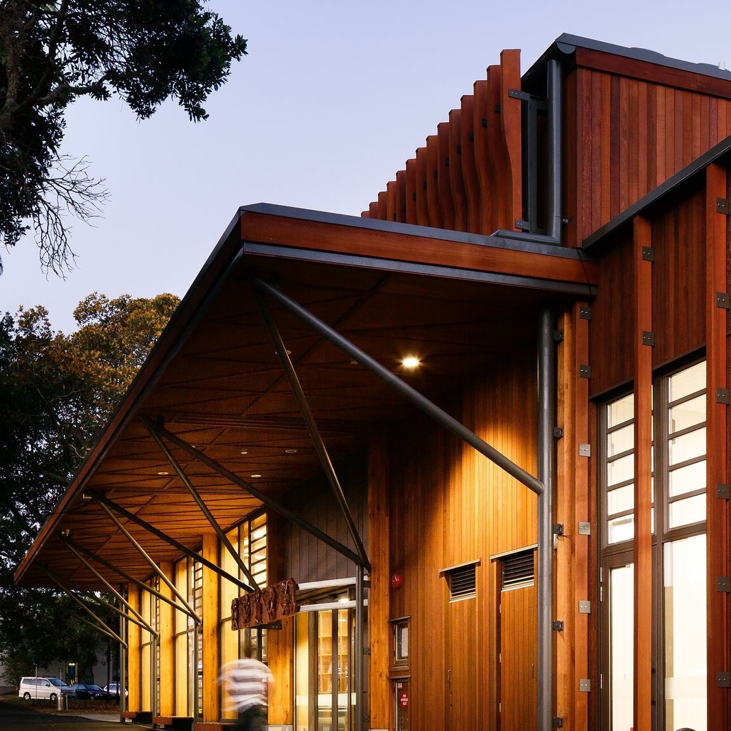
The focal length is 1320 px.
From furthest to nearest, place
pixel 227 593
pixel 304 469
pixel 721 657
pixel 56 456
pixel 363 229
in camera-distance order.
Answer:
pixel 56 456 > pixel 227 593 > pixel 304 469 > pixel 363 229 > pixel 721 657

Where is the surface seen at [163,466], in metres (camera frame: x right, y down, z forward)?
(-3.52, 1.75, 23.24)

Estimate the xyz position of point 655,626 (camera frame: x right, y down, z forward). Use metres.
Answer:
(2.54, 2.29, 11.56)

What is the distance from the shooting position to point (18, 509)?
47.2 meters

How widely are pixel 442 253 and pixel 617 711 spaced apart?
4.63m

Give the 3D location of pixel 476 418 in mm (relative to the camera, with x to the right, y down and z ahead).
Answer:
(1368, 645, 16210)

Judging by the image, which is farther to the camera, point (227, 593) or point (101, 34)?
point (227, 593)

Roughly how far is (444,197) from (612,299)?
4249mm

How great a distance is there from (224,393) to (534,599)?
5.62 meters

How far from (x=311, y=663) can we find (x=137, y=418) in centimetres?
667

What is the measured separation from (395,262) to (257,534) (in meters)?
16.9

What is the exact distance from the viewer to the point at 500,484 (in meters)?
15.1

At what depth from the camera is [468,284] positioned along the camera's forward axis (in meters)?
12.9

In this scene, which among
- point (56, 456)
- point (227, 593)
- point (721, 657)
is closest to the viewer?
point (721, 657)

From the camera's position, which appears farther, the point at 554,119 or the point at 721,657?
the point at 554,119

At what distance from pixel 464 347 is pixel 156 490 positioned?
12.3 m

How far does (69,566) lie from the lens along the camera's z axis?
39.9 meters

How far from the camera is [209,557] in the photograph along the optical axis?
107 ft

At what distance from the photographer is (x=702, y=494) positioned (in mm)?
11157

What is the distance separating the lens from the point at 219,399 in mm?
18117

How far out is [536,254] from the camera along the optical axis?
13.0 meters

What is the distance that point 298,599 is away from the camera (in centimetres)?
2406

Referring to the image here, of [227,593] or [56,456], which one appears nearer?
[227,593]
